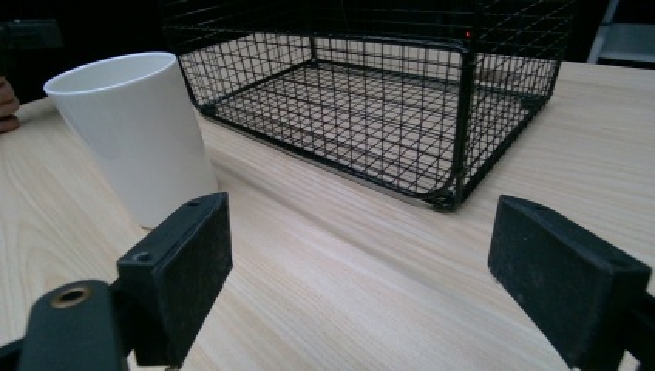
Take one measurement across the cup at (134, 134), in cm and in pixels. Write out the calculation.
Actual span ≈ 6.2 cm
Endpoints: (96, 156), (190, 102)
Span in the image = √((190 - 96)² + (156 - 102)²) = 108 px
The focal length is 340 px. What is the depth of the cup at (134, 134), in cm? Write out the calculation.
Depth = focal length · actual span / span in the image = 340 · 6.2 / 108 = 19.5 cm
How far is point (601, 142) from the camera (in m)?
0.270
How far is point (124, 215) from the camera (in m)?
0.255
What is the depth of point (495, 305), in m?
0.167
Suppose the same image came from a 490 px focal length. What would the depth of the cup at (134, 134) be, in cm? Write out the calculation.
Depth = focal length · actual span / span in the image = 490 · 6.2 / 108 = 28.1 cm
